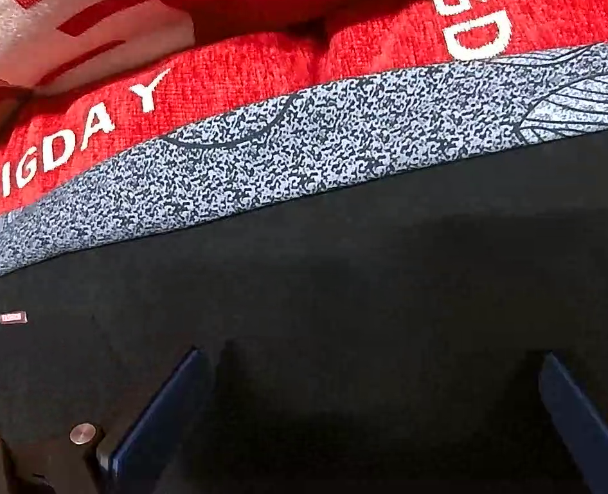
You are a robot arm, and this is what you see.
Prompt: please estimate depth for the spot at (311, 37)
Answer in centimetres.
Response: I'd estimate 18.6 centimeters.

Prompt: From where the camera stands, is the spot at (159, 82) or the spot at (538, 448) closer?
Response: The closer one is the spot at (538, 448).

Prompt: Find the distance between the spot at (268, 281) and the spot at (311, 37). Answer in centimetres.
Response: Around 13.2 centimeters.

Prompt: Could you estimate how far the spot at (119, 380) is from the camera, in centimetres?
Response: 14.6 centimeters, roughly.

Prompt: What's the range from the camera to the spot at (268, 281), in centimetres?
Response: Somewhere near 13.2 centimeters.

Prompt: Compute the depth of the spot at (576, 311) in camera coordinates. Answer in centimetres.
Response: Roughly 9.5 centimeters from the viewpoint.

